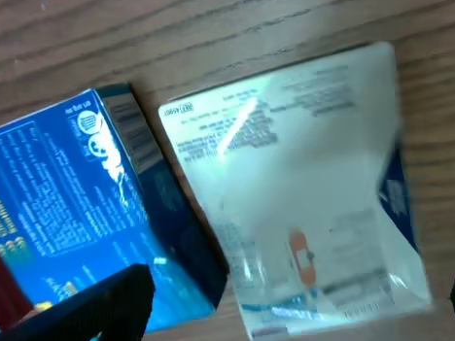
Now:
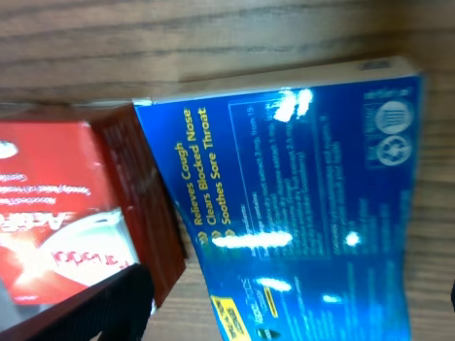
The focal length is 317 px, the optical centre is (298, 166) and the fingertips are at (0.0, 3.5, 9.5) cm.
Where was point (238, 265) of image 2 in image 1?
[34, 264]
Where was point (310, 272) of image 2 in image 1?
[88, 256]
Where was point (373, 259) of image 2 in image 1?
[127, 234]
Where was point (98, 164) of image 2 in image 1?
out of view
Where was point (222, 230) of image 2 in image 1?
[13, 239]
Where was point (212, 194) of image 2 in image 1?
out of view
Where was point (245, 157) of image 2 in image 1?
[8, 176]
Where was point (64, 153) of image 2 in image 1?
out of view
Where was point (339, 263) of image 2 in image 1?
[105, 242]
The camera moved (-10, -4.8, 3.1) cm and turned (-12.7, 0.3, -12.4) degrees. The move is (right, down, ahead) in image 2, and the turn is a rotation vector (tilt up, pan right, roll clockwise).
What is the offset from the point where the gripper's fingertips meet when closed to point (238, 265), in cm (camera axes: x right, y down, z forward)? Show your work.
In image 1: (34, 264)
Lens distortion: small
Corrected for the turn = (34, 264) rotated by (12.7, -0.3, 12.4) degrees = (30, 135)
Shift in x = 30 - 238 = -208 px
Pixels from centre = 30 - 298 = -268 px
Depth = (focal length * move right - pixels from centre * move ahead) / shift = (317 * (-10) - (-268) * 3.1) / (-208) = (-3170 - (-830.8)) / (-208) = -2339.2 / (-208) = 11.2 cm
Right of the camera = (x - centre x) * depth / focal length = (238 - 298) * 11.2 / 317 = -2.1 cm
Down from the camera = (y - centre y) * depth / focal length = (265 - 166) * 11.2 / 317 = 3.5 cm
From the fingertips = (right, down, depth) - fingertips = (-2.1, 3.5, 11.2) - (0.0, 3.5, 9.5) = (-2.1, 0.0, 1.7) cm
Would closing now pinch that exact spot? no
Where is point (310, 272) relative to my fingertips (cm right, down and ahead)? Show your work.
In image 1: (88, 256)
Lens distortion: small
Corrected for the turn = (88, 256) rotated by (12.7, -0.3, 12.4) degrees = (83, 138)
Shift in x = 83 - 310 = -227 px
Pixels from centre = 83 - 298 = -215 px
Depth = (focal length * move right - pixels from centre * move ahead) / shift = (317 * (-10) - (-215) * 3.1) / (-227) = (-3170 - (-666.5)) / (-227) = -2503.5 / (-227) = 11.0 cm
Right of the camera = (x - centre x) * depth / focal length = (310 - 298) * 11.0 / 317 = 0.4 cm
Down from the camera = (y - centre y) * depth / focal length = (272 - 166) * 11.0 / 317 = 3.7 cm
From the fingertips = (right, down, depth) - fingertips = (0.4, 3.7, 11.0) - (0.0, 3.5, 9.5) = (0.4, 0.2, 1.5) cm
Would closing now pinch that exact spot? maybe
